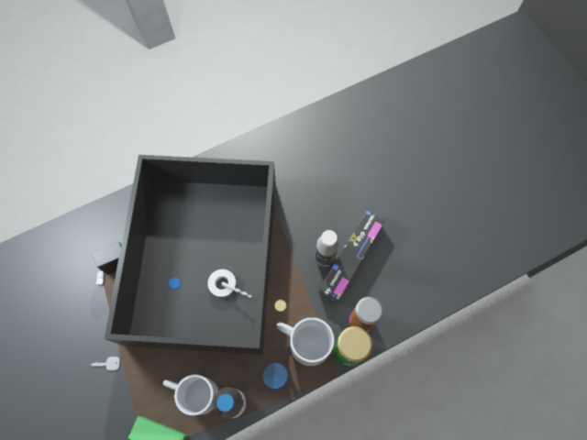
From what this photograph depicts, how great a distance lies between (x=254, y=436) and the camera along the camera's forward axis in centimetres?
180.3

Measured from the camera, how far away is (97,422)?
1.042 meters

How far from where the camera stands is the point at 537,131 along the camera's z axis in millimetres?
1277

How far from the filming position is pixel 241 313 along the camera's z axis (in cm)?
111.5

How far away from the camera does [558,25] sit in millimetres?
1326

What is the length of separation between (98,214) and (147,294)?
9.32 inches

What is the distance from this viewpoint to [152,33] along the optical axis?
2309 mm

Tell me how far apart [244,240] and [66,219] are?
1.392 ft

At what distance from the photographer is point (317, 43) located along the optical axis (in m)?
2.398

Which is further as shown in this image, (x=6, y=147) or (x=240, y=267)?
(x=6, y=147)

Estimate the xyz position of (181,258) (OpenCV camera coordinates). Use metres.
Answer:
(-0.256, 0.089, 1.158)

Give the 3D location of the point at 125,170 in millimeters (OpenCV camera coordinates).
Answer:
(-717, -209, 2167)

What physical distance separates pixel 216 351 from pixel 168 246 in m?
0.267

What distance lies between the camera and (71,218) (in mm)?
1198

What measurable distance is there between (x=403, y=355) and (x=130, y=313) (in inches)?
45.13

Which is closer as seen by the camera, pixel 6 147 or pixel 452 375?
pixel 452 375

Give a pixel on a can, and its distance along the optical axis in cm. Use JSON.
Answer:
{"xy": [352, 346], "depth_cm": 97.5}

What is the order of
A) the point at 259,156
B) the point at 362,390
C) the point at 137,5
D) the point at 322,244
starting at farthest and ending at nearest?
the point at 137,5, the point at 362,390, the point at 259,156, the point at 322,244

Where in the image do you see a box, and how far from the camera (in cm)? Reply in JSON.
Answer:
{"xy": [107, 258], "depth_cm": 109.1}
